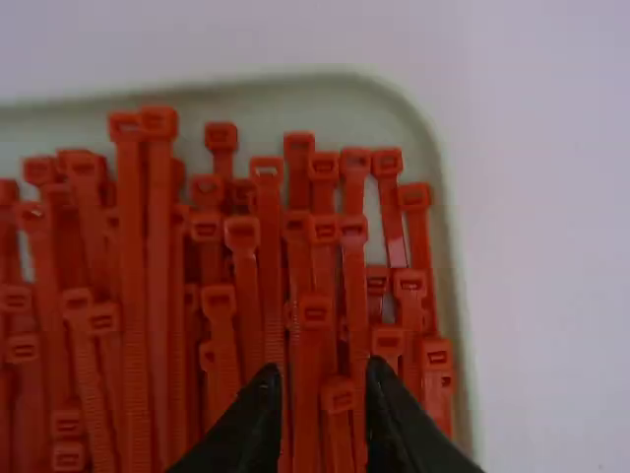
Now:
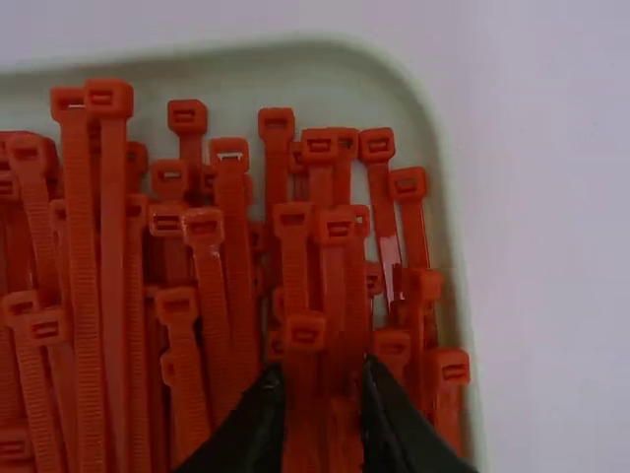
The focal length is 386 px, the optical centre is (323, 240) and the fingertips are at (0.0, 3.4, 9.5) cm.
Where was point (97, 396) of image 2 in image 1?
[142, 381]
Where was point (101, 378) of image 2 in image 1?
[146, 365]
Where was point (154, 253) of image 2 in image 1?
[190, 256]
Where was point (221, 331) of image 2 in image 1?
[256, 324]
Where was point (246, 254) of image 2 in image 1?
[277, 257]
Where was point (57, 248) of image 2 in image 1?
[109, 251]
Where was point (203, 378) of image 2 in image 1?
[238, 365]
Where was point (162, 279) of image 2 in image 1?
[198, 279]
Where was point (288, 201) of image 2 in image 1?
[311, 211]
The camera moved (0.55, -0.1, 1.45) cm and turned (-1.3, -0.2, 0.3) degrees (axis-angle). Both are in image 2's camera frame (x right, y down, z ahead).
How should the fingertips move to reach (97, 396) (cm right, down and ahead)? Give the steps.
Same point in image 1: (142, 381)
Lens distortion: small
Corrected for the turn = (142, 381) rotated by (1.3, 0.2, -0.3) degrees = (146, 372)
Disparity in x = 146 − 97 = 49 px
Pixels from centre = 146 − 323 = -177 px
Depth = (focal length × move right − pixels from centre × move ahead) / disparity = (386 × 0.55 − (-177) × 1.45) / 49 = (212.3 − (-256.65)) / 49 = 468.95 / 49 = 9.6 cm
Right of the camera = (x − centre x) × depth / focal length = (97 − 323) × 9.6 / 386 = -5.6 cm
Down from the camera = (y − centre y) × depth / focal length = (396 − 240) × 9.6 / 386 = 3.9 cm
Offset = (right, down, depth) − fingertips = (-5.6, 3.9, 9.6) − (0.0, 3.4, 9.5) = (-5.6, 0.5, 0.1) cm
Between the fingers? no
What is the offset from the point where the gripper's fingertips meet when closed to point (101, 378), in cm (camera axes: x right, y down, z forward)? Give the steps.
Same point in image 1: (146, 365)
Lens distortion: small
Corrected for the turn = (146, 365) rotated by (1.3, 0.2, -0.3) degrees = (149, 356)
Disparity in x = 149 − 101 = 48 px
Pixels from centre = 149 − 323 = -174 px
Depth = (focal length × move right − pixels from centre × move ahead) / disparity = (386 × 0.55 − (-174) × 1.45) / 48 = (212.3 − (-252.3)) / 48 = 464.6 / 48 = 9.7 cm
Right of the camera = (x − centre x) × depth / focal length = (101 − 323) × 9.7 / 386 = -5.6 cm
Down from the camera = (y − centre y) × depth / focal length = (378 − 240) × 9.7 / 386 = 3.5 cm
Offset = (right, down, depth) − fingertips = (-5.6, 3.5, 9.7) − (0.0, 3.4, 9.5) = (-5.6, 0.1, 0.2) cm
Between the fingers? no
